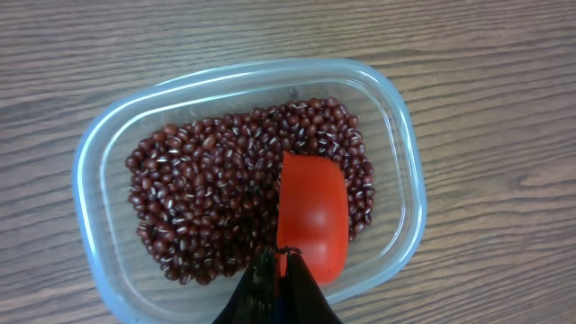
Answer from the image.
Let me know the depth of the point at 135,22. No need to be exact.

19cm.

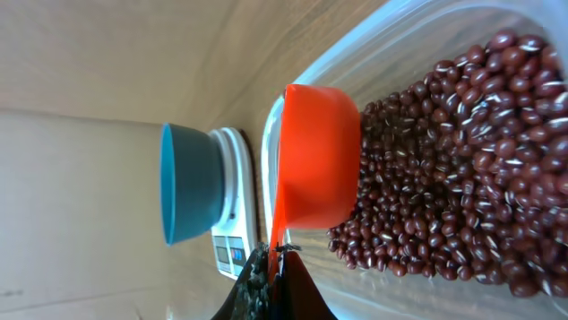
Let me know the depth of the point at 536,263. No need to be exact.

10cm.

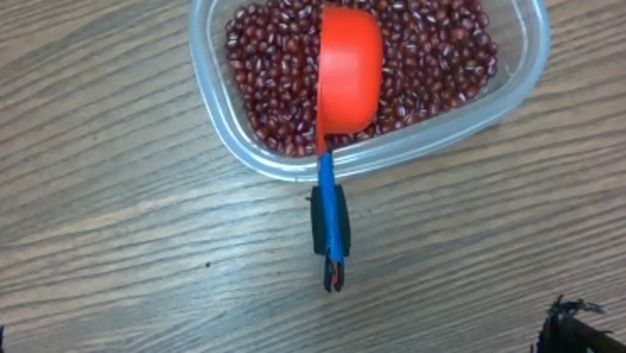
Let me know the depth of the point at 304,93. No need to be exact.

29cm.

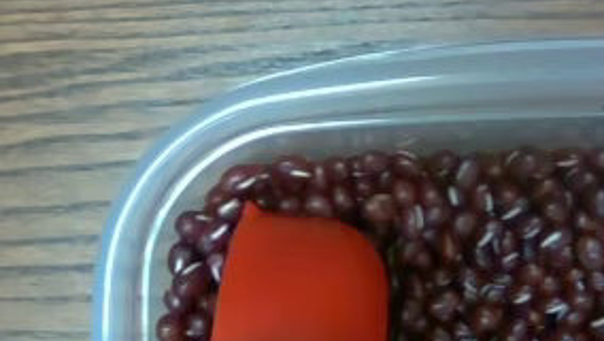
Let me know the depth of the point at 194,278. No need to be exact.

14cm.

